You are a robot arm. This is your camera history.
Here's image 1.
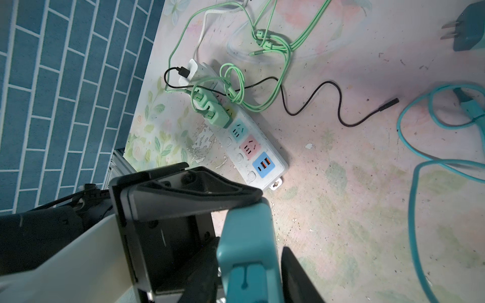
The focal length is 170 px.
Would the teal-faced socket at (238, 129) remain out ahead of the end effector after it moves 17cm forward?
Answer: yes
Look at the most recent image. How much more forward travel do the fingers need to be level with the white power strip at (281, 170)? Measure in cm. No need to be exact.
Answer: Approx. 19cm.
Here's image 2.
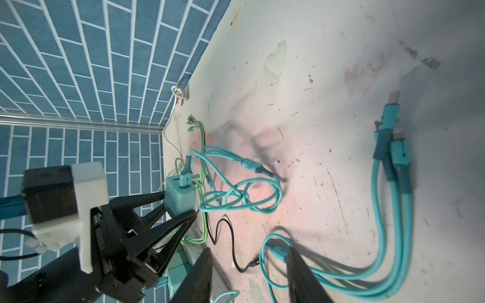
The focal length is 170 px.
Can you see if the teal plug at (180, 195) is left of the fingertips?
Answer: yes
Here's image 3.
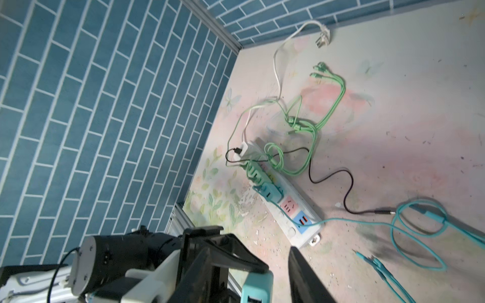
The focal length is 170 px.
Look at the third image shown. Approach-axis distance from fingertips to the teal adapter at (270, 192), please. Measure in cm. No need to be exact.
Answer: 25cm along the approach axis.
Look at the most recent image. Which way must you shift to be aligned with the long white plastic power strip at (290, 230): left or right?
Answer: From what I can see, right.
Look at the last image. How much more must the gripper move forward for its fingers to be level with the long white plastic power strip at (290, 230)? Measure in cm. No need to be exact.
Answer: Approximately 21cm.
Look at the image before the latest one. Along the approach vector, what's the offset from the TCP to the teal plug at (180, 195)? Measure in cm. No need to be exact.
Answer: 10cm more.
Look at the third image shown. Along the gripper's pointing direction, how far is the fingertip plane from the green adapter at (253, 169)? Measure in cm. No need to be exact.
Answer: About 31cm along the axis.
